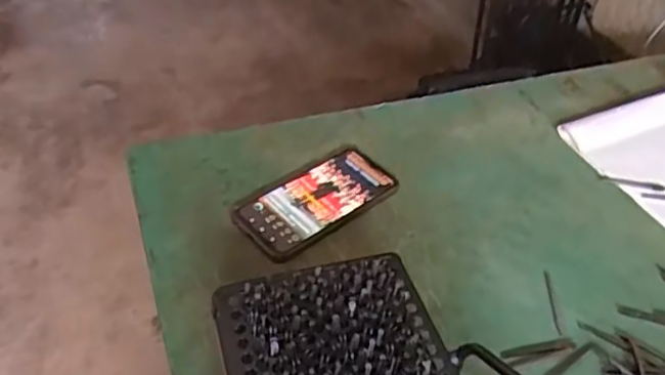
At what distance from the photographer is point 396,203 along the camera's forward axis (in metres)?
0.62

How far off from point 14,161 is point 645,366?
1.44m

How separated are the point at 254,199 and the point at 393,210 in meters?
0.14

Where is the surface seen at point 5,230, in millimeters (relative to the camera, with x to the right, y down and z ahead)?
(-726, 94, 1369)

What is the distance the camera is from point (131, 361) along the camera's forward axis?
44.26 inches

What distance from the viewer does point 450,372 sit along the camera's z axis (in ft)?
1.37

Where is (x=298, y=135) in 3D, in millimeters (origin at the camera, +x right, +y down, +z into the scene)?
(-38, -57, 677)

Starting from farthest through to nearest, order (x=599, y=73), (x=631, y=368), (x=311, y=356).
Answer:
(x=599, y=73) → (x=631, y=368) → (x=311, y=356)

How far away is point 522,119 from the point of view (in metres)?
0.75

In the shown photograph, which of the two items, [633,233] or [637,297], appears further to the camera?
[633,233]

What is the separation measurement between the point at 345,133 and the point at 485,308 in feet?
0.83

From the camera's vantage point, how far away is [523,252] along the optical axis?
59.2 centimetres

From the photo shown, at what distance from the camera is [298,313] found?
423 millimetres

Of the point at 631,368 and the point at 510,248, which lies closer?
the point at 631,368

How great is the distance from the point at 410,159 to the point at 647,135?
29.8cm

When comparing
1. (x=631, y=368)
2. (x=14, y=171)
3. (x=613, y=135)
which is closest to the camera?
(x=631, y=368)

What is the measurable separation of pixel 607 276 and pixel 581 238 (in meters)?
0.05

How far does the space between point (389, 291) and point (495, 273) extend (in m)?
0.17

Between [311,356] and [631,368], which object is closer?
[311,356]

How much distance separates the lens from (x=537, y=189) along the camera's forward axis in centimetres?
65.1

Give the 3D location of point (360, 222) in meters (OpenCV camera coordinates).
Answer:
(0.027, 0.034, 0.597)

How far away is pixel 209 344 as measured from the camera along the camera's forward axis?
47.8 centimetres

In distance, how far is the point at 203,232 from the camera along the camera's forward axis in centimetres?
56.9
